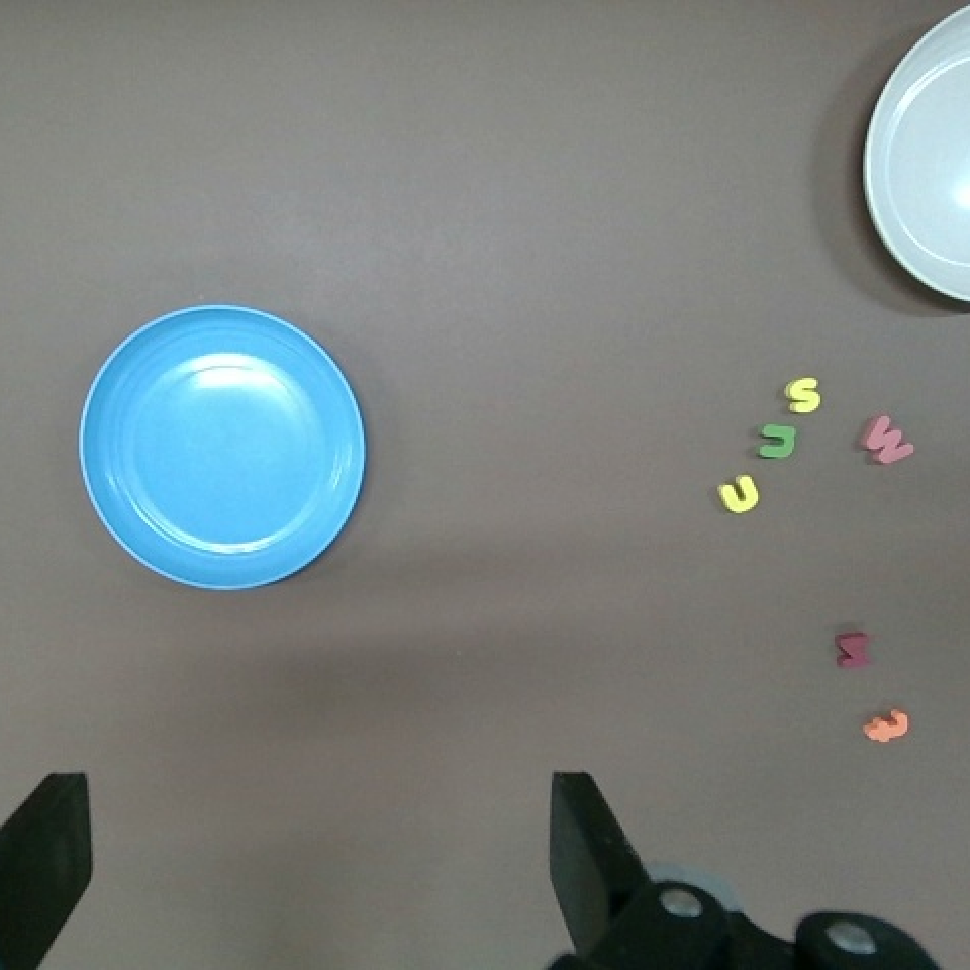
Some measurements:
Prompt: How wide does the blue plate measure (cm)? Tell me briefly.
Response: About 19.9 centimetres, judging by the image.

